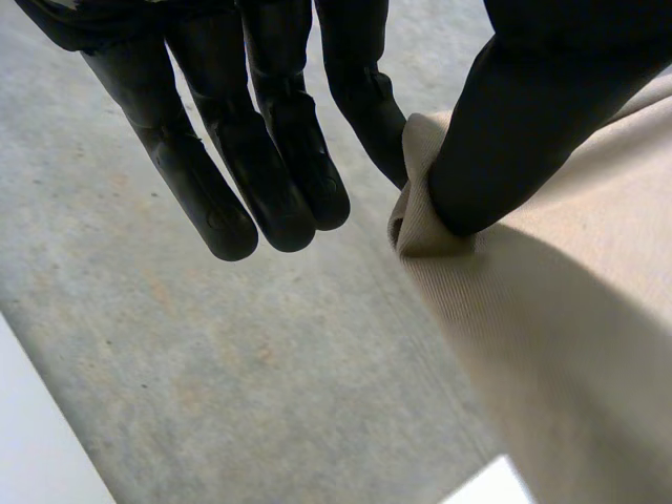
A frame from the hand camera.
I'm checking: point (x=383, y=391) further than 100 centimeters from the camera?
nope
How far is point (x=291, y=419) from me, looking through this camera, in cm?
The camera is 71.8 centimeters from point (x=291, y=419).
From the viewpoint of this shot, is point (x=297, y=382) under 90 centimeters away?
yep
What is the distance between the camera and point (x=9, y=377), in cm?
I'd estimate 60.1 centimeters.
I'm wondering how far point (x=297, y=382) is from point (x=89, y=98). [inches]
Straight line: 24.3 inches.
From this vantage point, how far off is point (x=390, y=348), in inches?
Its depth is about 30.0 inches.
